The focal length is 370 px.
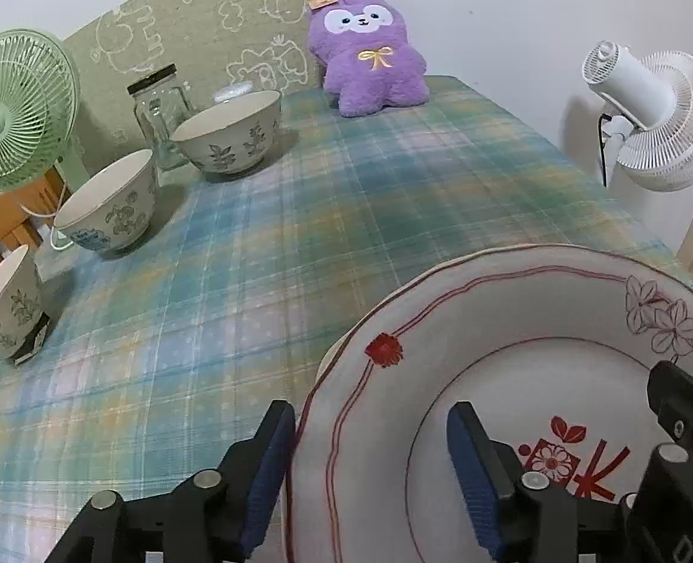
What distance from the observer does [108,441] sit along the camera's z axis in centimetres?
17.3

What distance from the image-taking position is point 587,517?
2.20 inches

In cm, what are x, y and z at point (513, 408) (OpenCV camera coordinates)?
(6.1, 4.6, 11.9)

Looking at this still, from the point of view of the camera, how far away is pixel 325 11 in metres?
0.40

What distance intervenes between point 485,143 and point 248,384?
11.86 inches

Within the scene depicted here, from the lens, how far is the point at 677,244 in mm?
892

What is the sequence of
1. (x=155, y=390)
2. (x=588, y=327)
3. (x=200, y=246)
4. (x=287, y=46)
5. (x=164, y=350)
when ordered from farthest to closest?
(x=287, y=46) → (x=200, y=246) → (x=164, y=350) → (x=155, y=390) → (x=588, y=327)

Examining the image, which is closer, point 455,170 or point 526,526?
point 526,526

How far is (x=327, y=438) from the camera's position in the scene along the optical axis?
0.10 m

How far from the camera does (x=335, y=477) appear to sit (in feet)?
0.31

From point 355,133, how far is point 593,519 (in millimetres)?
402

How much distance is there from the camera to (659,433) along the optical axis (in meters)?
0.09

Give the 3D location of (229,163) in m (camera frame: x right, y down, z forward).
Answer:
(-0.115, -0.117, 0.335)

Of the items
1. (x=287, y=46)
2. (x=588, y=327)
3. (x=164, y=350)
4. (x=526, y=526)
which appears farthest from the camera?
(x=287, y=46)

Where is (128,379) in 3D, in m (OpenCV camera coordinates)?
(-0.144, 0.061, 0.204)

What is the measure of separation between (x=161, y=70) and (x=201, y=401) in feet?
1.36

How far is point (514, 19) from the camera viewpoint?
0.46 metres

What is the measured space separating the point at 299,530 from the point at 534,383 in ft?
0.33

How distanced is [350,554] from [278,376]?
0.375 ft

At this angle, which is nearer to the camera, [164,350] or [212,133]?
[164,350]

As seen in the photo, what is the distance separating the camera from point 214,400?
0.18m

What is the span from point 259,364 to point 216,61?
1.671ft
